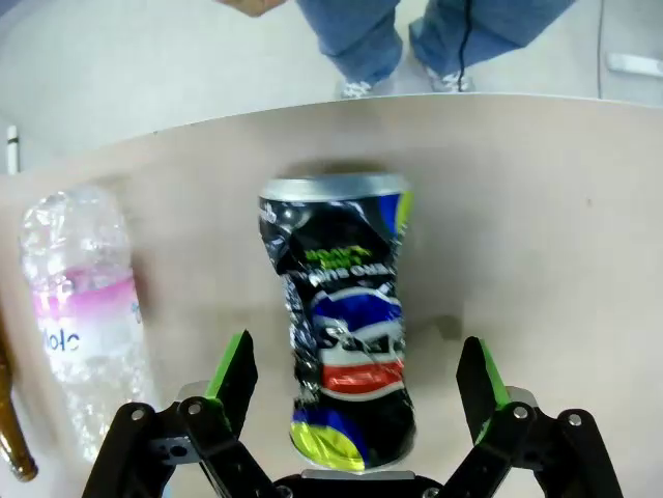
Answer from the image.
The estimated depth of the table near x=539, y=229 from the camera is 143mm.
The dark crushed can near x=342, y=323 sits 117mm from the camera.
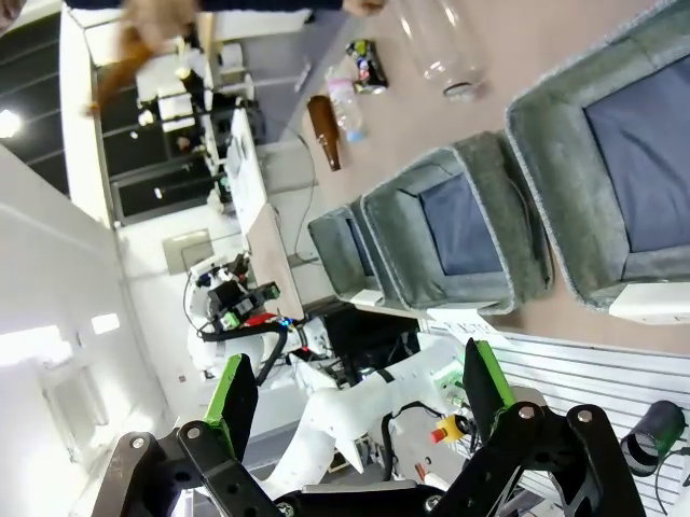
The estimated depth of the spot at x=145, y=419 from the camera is 3762mm.
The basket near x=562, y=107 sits 346mm from the camera.
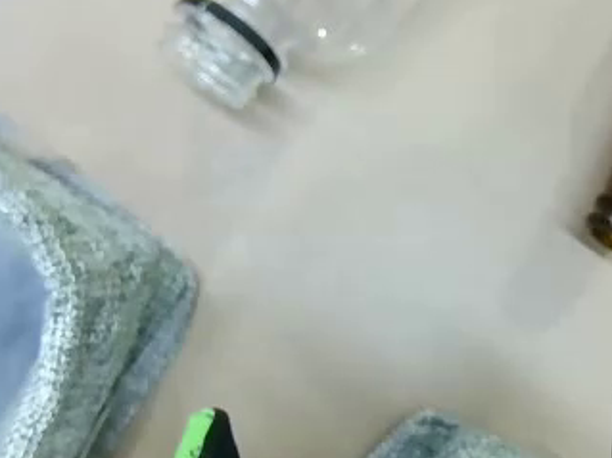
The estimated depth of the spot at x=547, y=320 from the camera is 247mm.
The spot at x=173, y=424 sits 243mm from the camera.
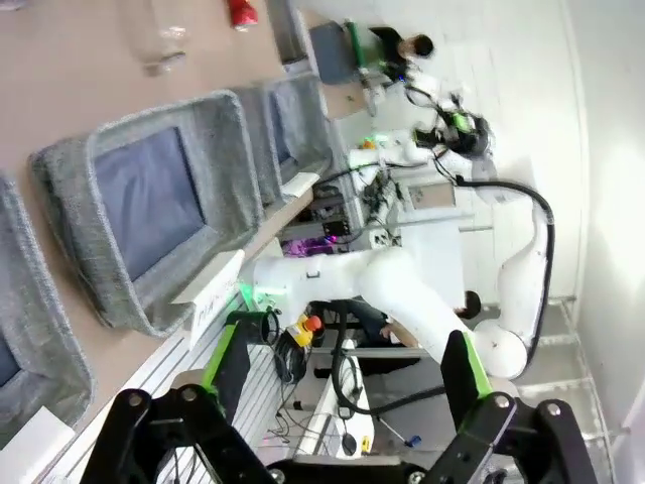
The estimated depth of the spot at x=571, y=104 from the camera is 2591mm.
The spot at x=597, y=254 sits 2822mm from the camera.
